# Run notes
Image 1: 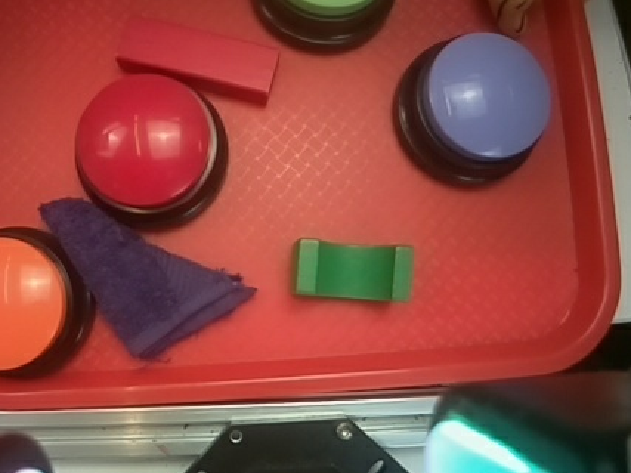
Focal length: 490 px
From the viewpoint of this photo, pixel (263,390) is 26.7 cm away.
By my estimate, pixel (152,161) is 25.3 cm from the camera.
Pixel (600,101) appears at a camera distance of 32.6 cm.
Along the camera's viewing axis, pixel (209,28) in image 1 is 30.4 cm out.
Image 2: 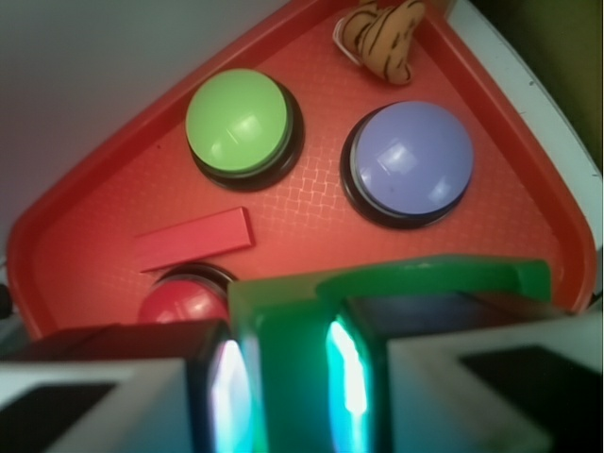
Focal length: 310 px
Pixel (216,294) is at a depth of 21.2 cm.
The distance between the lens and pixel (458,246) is 22.0 cm.
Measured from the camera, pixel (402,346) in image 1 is 29.6 cm away.
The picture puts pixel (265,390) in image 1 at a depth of 26.7 cm.
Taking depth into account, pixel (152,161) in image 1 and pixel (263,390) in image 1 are 13.9 cm apart.
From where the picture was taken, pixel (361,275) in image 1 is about 28.1 cm away.
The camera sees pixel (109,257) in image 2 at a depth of 25.6 cm.
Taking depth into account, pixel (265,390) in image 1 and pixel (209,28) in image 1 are 22.1 cm apart.
